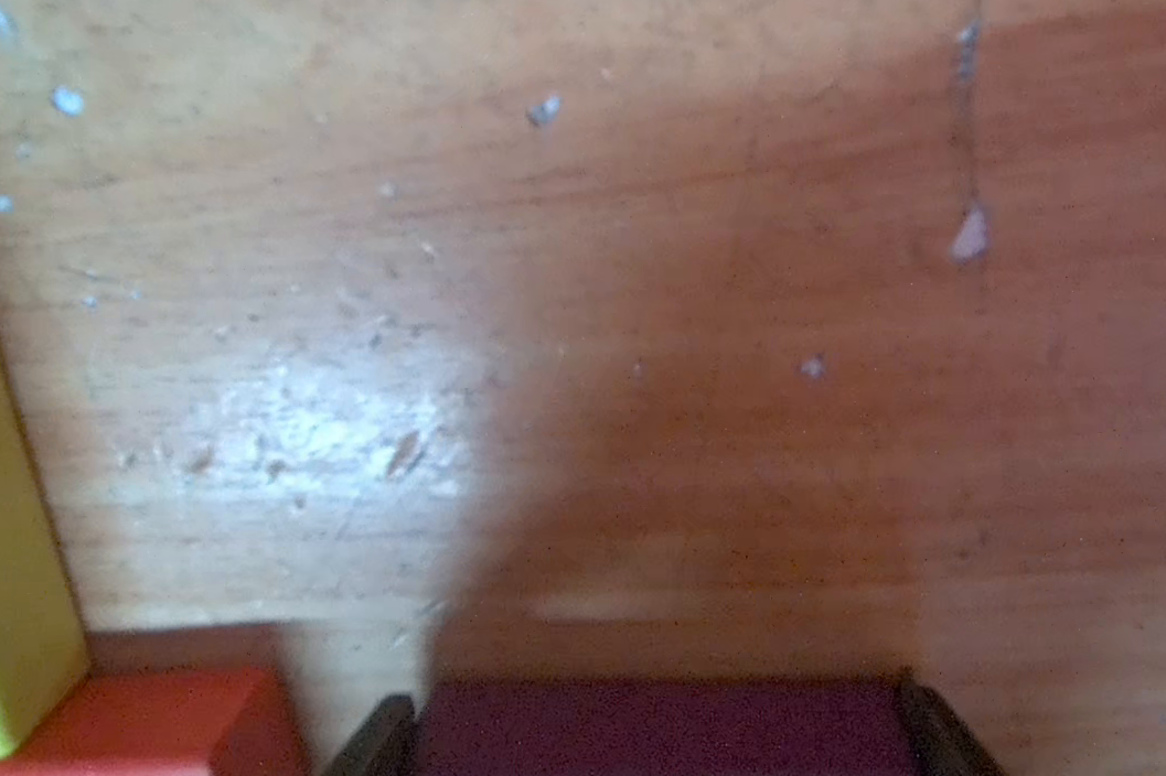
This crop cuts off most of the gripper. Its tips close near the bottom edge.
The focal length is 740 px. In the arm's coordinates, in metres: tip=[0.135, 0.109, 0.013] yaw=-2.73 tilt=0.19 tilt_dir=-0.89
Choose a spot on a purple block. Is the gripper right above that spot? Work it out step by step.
Purple block: at (656, 742)
Spot straight below the gripper: (666, 735)
Offset right in the image ≈ -0.001 m
Offset up in the image ≈ 0.006 m
Image right, in the arm's axes = (cos(yaw), sin(yaw)) = (cos(-2.73), sin(-2.73)) = (-0.916, -0.400)
Image up, in the arm's axes = (-sin(yaw), cos(yaw)) = (0.400, -0.916)
Move = offset right × image right + offset up × image up = -0.001 × (-0.916, -0.400) + 0.006 × (0.400, -0.916) = (0.003, -0.005) m
Target = tip + move = (0.135, 0.109) + (0.003, -0.005) = (0.138, 0.104) m
Distance to move = √(0.003² + (-0.005)²) = 0.006 m
Lined up (within 0.02 m)? 0.006 < 0.02, so yes
